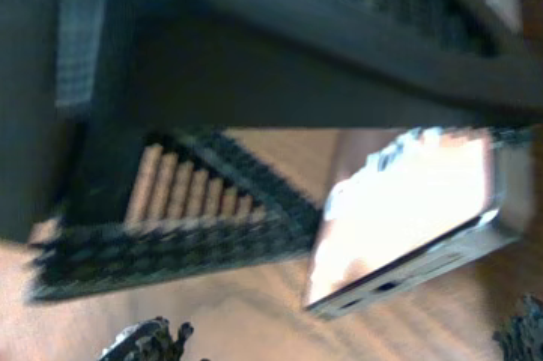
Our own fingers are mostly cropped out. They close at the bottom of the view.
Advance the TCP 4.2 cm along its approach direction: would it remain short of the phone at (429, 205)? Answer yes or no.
No
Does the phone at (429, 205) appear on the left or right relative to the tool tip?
Right
